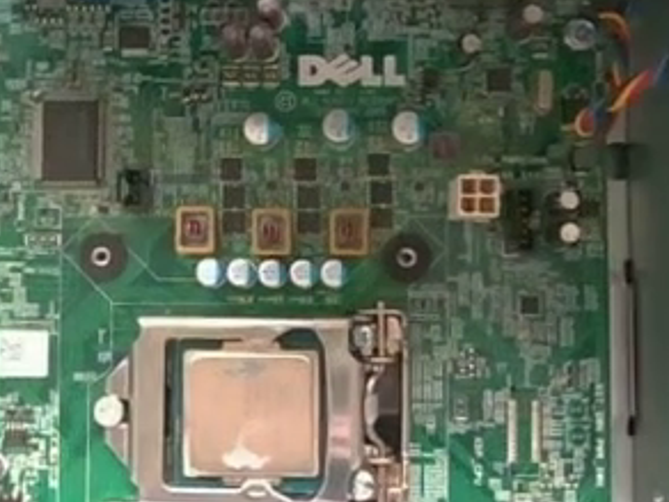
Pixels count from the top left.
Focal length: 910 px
Determine the distance from the spot at [312, 189] to the spot at [230, 455]. Use millimeters.
Answer: 67 mm
Give the depth of the spot at [60, 406] relative to the camera. Use millimeters.
Answer: 219 mm
Can you measure the spot at [60, 406] to the spot at [108, 324], in millimeters?
Answer: 23 mm
What's the depth of the spot at [312, 189] in this frame, in millimeters?
Answer: 223 mm
Please tell me the depth of the spot at [230, 455] as seen from the camera. Use millimeters.
Answer: 214 mm
Could you estimate how far the spot at [491, 154] is from the camera, in millimeters?
Answer: 226 mm
How much distance separates the camera from the spot at [108, 324], in millimeters?
Answer: 221 mm
